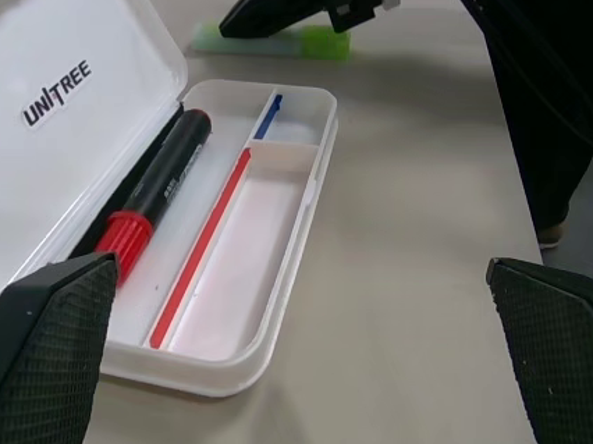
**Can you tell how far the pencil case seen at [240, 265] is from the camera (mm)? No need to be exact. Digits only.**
227

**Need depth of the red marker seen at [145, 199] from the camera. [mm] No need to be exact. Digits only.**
232

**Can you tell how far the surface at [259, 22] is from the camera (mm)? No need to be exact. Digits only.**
370

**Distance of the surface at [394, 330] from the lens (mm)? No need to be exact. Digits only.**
204

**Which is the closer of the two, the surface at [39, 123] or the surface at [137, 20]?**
surface at [39, 123]

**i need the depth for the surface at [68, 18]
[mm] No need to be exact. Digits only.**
240

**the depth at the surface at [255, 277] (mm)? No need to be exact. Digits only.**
222

